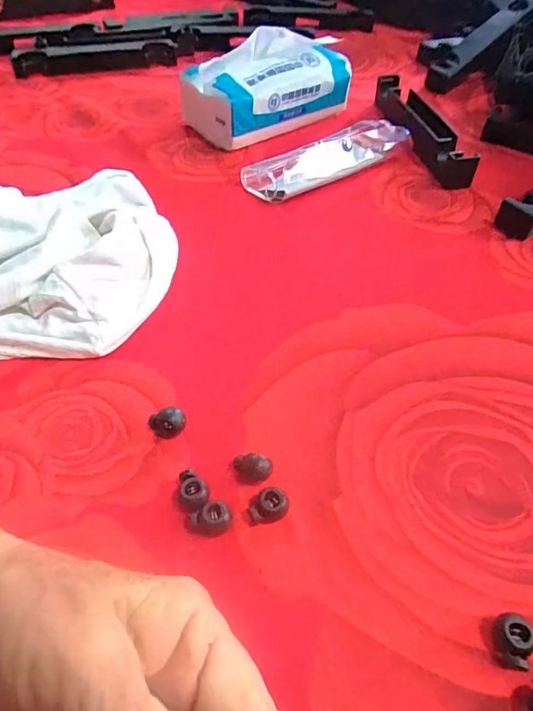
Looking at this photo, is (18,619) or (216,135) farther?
(216,135)

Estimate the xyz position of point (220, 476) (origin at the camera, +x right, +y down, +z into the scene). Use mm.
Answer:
(-24, 62, 245)

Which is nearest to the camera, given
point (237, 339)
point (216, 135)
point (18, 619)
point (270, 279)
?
point (18, 619)

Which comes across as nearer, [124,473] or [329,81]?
[124,473]

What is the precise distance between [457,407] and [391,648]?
131 mm

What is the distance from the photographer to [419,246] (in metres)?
0.364

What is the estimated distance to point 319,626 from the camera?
20.1 centimetres

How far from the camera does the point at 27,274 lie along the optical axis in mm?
283

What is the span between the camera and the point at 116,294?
299mm

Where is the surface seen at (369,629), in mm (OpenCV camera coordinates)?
(43, 115, 200)

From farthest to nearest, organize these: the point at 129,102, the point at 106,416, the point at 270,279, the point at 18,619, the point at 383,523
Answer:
the point at 129,102
the point at 270,279
the point at 106,416
the point at 383,523
the point at 18,619

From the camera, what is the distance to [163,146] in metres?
0.474

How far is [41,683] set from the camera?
0.412 ft

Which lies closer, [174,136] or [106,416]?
[106,416]

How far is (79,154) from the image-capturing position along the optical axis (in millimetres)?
461

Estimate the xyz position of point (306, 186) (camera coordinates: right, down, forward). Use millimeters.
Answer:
(35, -145, 409)

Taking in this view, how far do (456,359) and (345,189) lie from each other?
0.200 metres

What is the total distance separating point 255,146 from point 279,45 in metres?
0.091

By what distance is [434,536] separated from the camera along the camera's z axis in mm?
226

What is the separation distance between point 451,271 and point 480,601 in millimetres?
221

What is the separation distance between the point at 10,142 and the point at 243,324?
13.38 inches

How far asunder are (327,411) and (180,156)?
0.318 metres

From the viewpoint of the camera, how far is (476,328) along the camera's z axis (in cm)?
31.1
